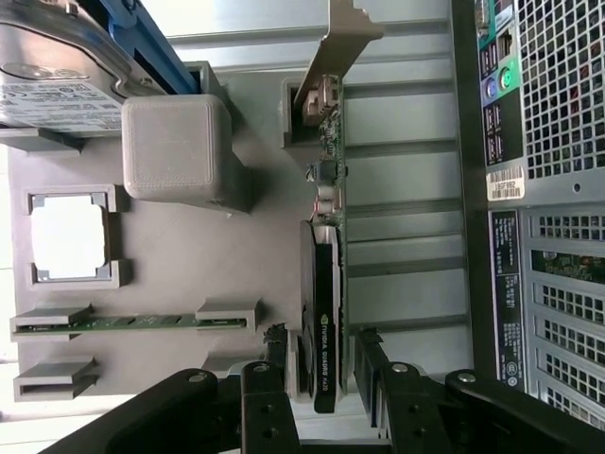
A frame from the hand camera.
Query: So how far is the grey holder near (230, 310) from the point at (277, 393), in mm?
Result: 135 millimetres.
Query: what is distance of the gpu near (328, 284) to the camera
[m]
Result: 0.169 metres.
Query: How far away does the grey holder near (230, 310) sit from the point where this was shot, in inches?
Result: 8.7 inches.
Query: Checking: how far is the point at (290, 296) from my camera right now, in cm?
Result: 24.5 centimetres.
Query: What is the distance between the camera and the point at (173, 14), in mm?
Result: 244 millimetres.
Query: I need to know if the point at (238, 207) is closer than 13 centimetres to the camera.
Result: No.
